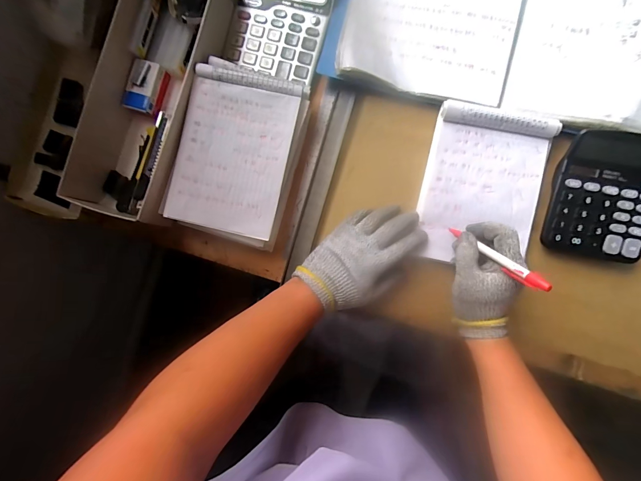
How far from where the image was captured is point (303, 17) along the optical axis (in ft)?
1.471

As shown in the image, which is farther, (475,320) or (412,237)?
(412,237)

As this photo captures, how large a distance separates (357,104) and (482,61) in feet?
0.552

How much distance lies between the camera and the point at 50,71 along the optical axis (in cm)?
48.0

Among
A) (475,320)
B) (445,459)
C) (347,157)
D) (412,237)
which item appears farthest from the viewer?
(445,459)

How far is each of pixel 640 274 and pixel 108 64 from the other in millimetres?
744

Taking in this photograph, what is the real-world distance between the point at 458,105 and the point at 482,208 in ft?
0.440

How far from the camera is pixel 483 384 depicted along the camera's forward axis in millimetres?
349

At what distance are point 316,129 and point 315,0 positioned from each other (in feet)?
0.573

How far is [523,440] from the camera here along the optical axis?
312mm

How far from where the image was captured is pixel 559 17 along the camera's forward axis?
0.413m

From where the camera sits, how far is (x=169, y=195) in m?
0.415

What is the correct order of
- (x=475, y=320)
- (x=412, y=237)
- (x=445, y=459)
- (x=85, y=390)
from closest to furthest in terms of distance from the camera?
(x=475, y=320)
(x=412, y=237)
(x=445, y=459)
(x=85, y=390)

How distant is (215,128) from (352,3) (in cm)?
25.3

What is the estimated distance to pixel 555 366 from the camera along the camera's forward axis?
0.416 m

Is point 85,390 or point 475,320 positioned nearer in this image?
point 475,320

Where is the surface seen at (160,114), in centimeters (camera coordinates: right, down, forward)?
(-23.6, -18.5, 47.1)

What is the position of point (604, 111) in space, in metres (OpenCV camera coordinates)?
(0.351, -0.159, 0.394)

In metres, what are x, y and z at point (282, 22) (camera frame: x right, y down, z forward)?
(-0.053, -0.307, 0.449)

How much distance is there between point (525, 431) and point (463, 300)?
0.443 ft

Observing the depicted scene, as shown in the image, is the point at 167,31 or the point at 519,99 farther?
the point at 167,31

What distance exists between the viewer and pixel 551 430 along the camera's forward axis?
0.309 meters

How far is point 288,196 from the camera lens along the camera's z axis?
0.457 metres
